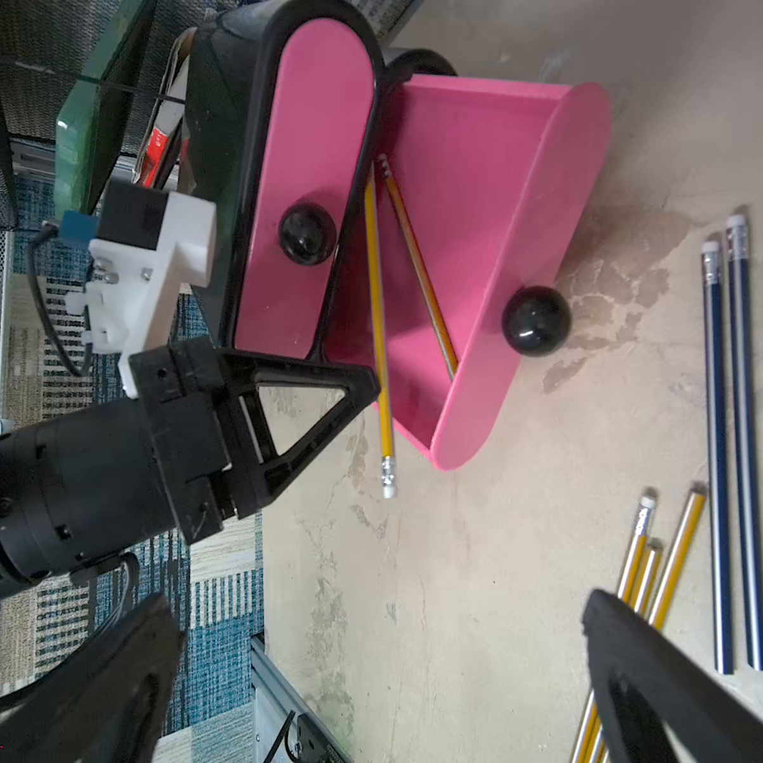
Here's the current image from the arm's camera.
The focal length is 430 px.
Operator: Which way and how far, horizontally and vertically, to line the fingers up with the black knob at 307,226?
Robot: left by 4.0 cm / up by 5.3 cm
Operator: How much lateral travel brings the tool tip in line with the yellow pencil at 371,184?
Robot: left by 0.7 cm
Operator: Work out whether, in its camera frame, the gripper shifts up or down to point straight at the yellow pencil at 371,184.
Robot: up
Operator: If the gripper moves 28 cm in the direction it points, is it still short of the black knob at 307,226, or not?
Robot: no
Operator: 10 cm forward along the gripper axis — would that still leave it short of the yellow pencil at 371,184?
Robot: yes
